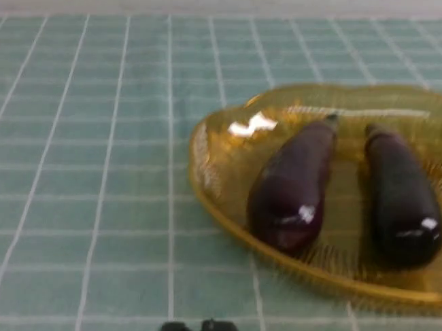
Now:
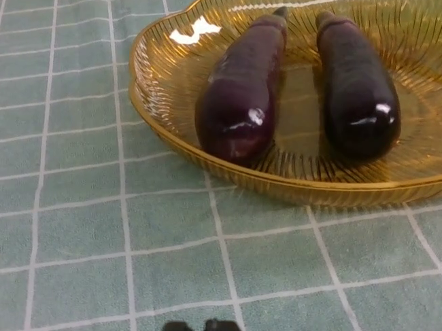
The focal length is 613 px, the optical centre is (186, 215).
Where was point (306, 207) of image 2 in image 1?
[346, 302]
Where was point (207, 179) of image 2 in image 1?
[252, 261]
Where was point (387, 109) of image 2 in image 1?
[432, 226]
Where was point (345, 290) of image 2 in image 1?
out of view
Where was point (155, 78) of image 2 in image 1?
[211, 162]
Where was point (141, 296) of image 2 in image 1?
out of view
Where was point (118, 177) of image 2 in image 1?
[167, 247]
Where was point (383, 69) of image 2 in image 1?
[428, 184]
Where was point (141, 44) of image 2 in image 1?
[202, 131]
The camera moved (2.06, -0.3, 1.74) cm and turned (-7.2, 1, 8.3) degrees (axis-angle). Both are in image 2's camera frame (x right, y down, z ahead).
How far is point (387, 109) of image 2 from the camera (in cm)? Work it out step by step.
Same point in image 1: (432, 226)
Lens distortion: small
Corrected for the turn = (432, 226) rotated by (7.2, -1, -8.3) degrees = (415, 114)
Parallax in x = 415 - 387 = 28 px
Pixels from centre = 415 - 186 = 229 px
Depth = (focal length * move right - pixels from centre * move ahead) / parallax = (613 * 2.06 - 229 * 1.74) / 28 = (1262.78 - 398.46) / 28 = 864.32 / 28 = 30.9 cm
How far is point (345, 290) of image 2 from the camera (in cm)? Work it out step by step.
Same point in image 1: out of view, so can't triangulate
Depth ~ 27.9 cm
